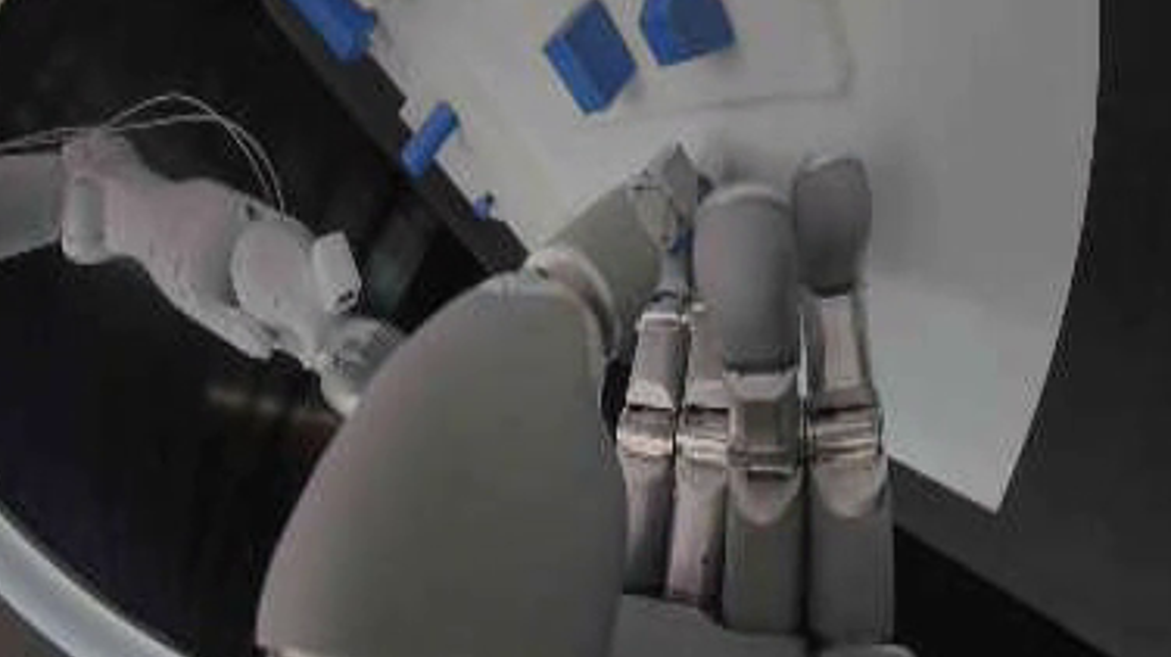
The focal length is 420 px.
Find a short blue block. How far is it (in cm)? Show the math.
Pixel: (590, 57)
Opposite edges: (569, 20), (615, 94)
Size in the image = sqrt((615 - 569)^2 + (94 - 20)^2) = 87 px
Real size: about 2.0 cm
Distance from the camera = focal length * real size / size in the image = 420 * 2.0 / 87 = 9.7 cm
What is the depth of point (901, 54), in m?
0.060
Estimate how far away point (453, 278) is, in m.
1.327
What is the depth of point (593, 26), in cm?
10.1
